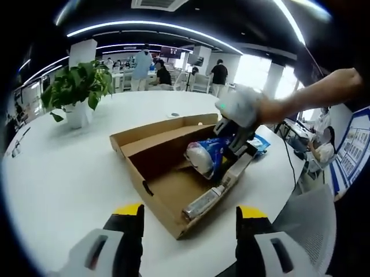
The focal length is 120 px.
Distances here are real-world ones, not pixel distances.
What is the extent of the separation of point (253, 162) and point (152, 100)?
70.0cm

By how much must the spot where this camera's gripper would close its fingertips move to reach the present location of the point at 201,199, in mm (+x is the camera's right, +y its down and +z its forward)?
(22, 45, 97)

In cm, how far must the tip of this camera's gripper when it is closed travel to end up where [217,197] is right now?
13.0

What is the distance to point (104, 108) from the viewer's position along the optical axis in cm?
54.3

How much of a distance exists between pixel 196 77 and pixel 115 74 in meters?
2.155

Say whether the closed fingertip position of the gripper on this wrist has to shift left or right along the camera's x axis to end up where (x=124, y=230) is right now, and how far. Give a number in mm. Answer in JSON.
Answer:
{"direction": "left", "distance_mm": 35}

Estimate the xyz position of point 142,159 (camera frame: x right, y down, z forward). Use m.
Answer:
(-0.093, 0.018, 0.222)

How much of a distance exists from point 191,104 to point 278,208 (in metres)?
0.751

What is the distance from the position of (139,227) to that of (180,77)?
2702 millimetres

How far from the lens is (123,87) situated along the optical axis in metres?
2.197

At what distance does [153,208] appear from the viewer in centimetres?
18.4

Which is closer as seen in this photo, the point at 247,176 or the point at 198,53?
the point at 247,176

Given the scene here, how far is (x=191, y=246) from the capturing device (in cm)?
16.9

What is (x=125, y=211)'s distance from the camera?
0.071 m

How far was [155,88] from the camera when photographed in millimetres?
2513

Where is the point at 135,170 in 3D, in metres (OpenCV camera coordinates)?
(-0.085, 0.031, 0.174)

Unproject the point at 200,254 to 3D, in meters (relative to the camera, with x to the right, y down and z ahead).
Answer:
(0.017, 0.187, 0.157)

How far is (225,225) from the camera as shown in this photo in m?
0.213

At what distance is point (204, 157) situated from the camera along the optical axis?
0.255 metres

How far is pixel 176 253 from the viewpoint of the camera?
154 mm

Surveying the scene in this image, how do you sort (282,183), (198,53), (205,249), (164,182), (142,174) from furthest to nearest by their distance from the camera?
(198,53), (282,183), (164,182), (142,174), (205,249)

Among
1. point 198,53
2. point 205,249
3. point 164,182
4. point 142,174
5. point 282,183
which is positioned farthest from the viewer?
point 198,53

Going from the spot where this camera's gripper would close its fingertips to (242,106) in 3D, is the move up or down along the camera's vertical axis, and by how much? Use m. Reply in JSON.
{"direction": "up", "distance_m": 0.129}

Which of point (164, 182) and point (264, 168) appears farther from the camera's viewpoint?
point (264, 168)

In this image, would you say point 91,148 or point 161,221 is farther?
point 91,148

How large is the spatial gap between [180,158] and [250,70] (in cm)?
505.0

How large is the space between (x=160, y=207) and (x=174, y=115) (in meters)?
0.506
